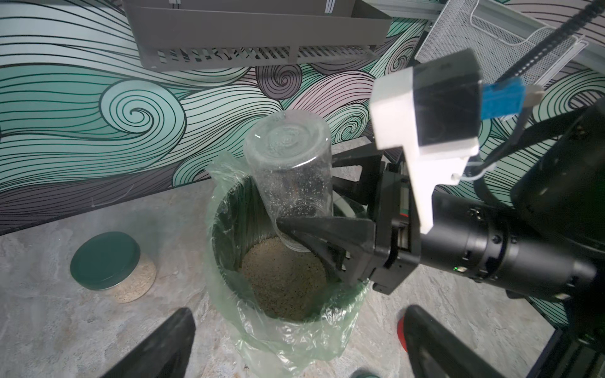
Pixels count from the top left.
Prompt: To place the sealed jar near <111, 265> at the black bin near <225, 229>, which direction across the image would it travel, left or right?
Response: Right.

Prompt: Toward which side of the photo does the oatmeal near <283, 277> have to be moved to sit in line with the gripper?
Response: Right.

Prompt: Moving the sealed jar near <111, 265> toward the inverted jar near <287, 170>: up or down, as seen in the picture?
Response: Up.

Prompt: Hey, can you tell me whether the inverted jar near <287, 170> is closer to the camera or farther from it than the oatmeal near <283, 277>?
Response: Closer.

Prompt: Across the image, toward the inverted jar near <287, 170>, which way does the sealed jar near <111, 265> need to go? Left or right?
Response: Right.

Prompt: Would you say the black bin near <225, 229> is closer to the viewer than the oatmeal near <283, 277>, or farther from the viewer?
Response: Closer.

